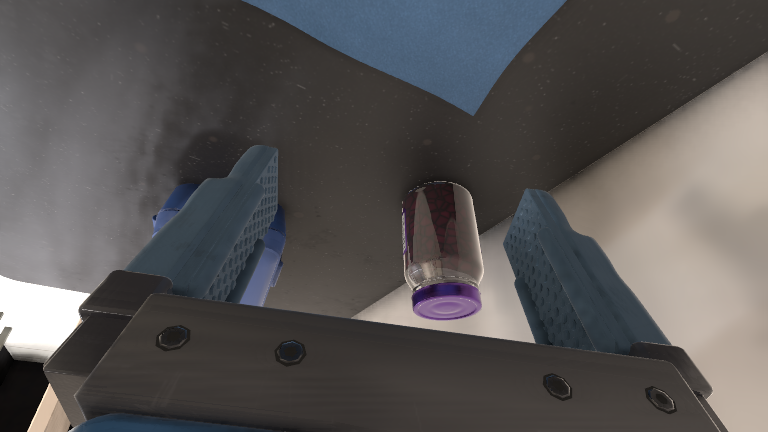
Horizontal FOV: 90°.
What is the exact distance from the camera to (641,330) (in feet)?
0.296

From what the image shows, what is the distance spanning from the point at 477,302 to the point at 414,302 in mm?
61

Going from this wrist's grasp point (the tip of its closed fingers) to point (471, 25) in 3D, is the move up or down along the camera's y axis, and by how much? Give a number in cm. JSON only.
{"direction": "up", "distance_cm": 13.4}

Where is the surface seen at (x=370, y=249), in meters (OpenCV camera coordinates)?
(-0.020, 0.049, 0.562)

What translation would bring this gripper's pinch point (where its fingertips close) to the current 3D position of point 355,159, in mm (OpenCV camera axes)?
(-36, -53, 251)

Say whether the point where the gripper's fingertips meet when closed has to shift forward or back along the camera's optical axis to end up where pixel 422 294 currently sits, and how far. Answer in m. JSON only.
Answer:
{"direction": "forward", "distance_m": 0.219}

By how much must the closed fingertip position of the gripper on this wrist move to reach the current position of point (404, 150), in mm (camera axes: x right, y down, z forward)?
(15, -60, 240)

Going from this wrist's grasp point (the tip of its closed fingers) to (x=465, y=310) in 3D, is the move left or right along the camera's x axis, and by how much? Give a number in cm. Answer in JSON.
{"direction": "right", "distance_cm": 7.8}

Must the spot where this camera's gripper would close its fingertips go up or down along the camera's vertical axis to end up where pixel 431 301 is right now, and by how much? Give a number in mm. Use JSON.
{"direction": "down", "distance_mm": 90}

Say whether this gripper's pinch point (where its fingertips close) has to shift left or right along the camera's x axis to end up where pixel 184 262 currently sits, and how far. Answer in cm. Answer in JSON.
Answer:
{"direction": "left", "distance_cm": 5.0}

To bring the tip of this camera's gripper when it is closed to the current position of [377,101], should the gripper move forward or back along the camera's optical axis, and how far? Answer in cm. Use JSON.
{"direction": "forward", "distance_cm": 18.9}

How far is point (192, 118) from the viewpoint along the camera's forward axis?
358 millimetres

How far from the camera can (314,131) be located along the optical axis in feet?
1.219

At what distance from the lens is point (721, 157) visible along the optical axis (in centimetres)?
31.2

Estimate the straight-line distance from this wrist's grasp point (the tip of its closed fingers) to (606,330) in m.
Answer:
0.085

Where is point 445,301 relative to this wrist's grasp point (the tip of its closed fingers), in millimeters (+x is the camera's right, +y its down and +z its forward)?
(54, 90, 220)

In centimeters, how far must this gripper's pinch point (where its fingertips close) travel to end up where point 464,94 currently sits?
21.6

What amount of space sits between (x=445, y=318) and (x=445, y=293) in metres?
0.064

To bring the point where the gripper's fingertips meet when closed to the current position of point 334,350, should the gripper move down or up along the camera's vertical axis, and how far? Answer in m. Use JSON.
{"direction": "down", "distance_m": 0.028}

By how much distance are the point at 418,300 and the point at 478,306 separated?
61 millimetres
